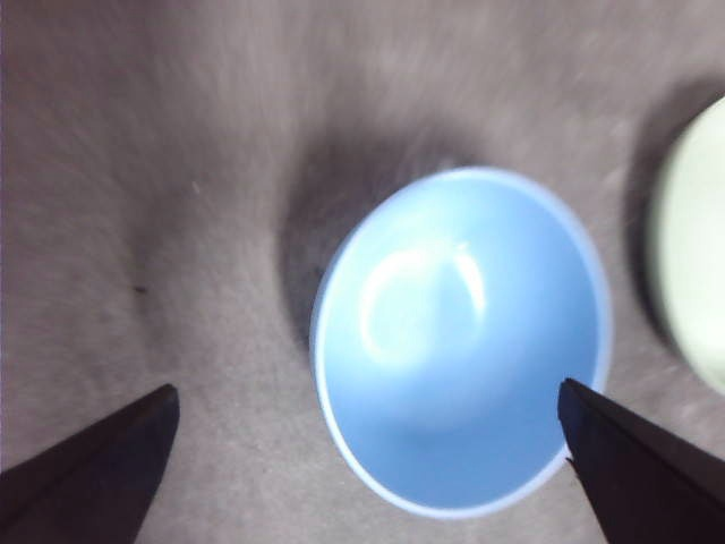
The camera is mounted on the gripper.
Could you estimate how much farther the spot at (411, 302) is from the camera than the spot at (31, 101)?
I'd say 6.6 centimeters.
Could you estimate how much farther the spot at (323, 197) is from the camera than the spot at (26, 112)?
I'd say 4.5 centimeters.
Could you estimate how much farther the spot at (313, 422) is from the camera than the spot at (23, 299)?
I'd say 4.6 centimeters.
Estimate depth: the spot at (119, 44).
20.3 centimeters, roughly.
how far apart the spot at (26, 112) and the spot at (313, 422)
Close to 16.9 centimeters.
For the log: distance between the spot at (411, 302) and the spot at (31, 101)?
About 17.8 centimeters.
